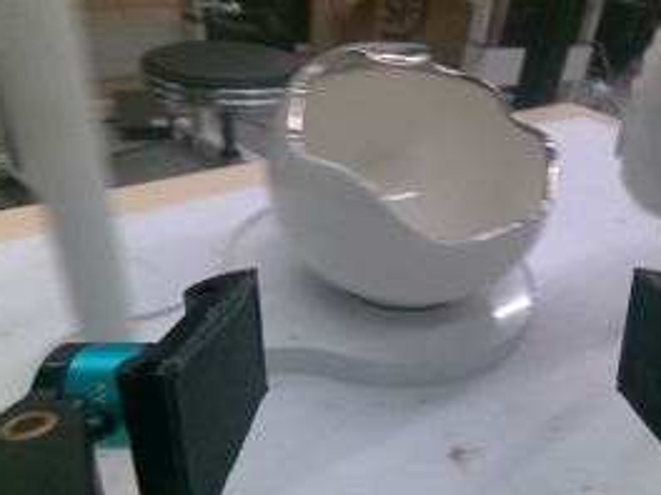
The camera is separated from the cracked-egg bowl seen at (416,188) by 12 in.
The real-world width of the cracked-egg bowl seen at (416,188) is close to 5 in.
